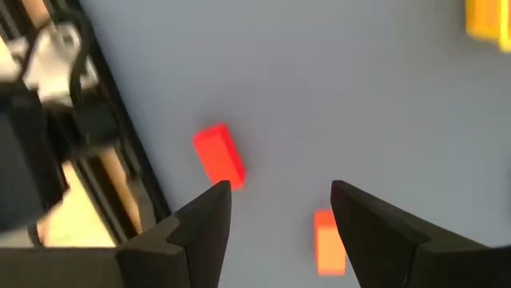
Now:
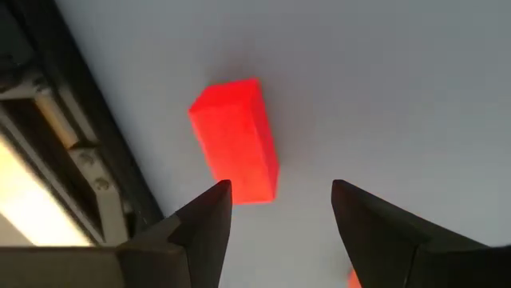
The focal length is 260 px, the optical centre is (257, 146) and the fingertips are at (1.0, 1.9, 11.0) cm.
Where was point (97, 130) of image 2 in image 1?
[141, 165]
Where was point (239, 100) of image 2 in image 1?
[217, 134]
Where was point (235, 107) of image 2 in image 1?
[216, 137]
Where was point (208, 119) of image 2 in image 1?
[204, 145]
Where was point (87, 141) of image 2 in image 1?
[135, 173]
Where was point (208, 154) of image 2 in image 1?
[205, 166]
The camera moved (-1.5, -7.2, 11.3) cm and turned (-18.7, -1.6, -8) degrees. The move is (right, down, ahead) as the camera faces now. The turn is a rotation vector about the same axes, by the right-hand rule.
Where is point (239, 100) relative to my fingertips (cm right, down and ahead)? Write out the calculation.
Same point in image 1: (217, 134)
Lens distortion: small
Without the rotation = (217, 134) rotated by (18.7, 1.6, 8) degrees = (230, 39)
Shift in y = 39 - 100 = -61 px
Pixels from centre = 39 - 146 = -107 px
Depth = (focal length * move down - pixels from centre * move ahead) / shift = (260 * (-7.2) - (-107) * 11.3) / (-61) = (-1872 - (-1209.1)) / (-61) = -662.9 / (-61) = 10.9 cm
Right of the camera = (x - centre x) * depth / focal length = (239 - 257) * 10.9 / 260 = -0.8 cm
Down from the camera = (y - centre y) * depth / focal length = (100 - 146) * 10.9 / 260 = -1.9 cm
From the fingertips = (right, down, depth) - fingertips = (-0.8, -1.9, 10.9) - (1.0, 1.9, 11.0) = (-1.8, -3.8, -0.1) cm
Between the fingers? no
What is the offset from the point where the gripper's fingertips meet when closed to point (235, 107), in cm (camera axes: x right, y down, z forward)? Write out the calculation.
Same point in image 1: (216, 137)
Lens distortion: small
Without the rotation = (216, 137) rotated by (18.7, 1.6, 8) degrees = (229, 43)
Shift in y = 43 - 107 = -64 px
Pixels from centre = 43 - 146 = -103 px
Depth = (focal length * move down - pixels from centre * move ahead) / shift = (260 * (-7.2) - (-103) * 11.3) / (-64) = (-1872 - (-1163.9)) / (-64) = -708.1 / (-64) = 11.1 cm
Right of the camera = (x - centre x) * depth / focal length = (235 - 257) * 11.1 / 260 = -0.9 cm
Down from the camera = (y - centre y) * depth / focal length = (107 - 146) * 11.1 / 260 = -1.7 cm
From the fingertips = (right, down, depth) - fingertips = (-0.9, -1.7, 11.1) - (1.0, 1.9, 11.0) = (-1.9, -3.6, 0.1) cm
Between the fingers? no
